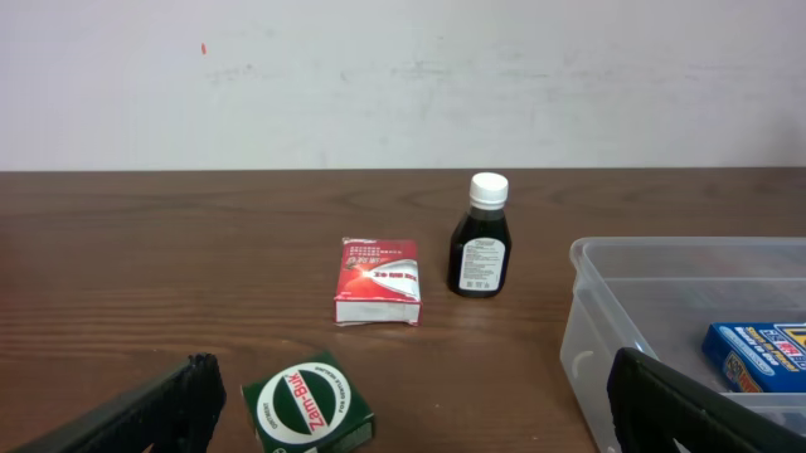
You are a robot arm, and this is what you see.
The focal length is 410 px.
Does the small dark bottle at (480, 239) surpass 2.2 cm in width?
[1] No
[2] Yes
2
Is the red box at (379, 276) small enough across to fit a 13 cm opening?
[1] Yes
[2] No
1
How wide does the white cap at (488, 184) measure?
[1] 0.7 cm
[2] 0.4 cm
[3] 1.5 cm
[4] 2.9 cm
4
which of the green box at (311, 414) and the container at (659, 285) does the camera see from farther away
[1] the container
[2] the green box
1
Estimate the distance from the camera to the white cap at (488, 184).
[1] 15.1 cm
[2] 32.5 cm
2
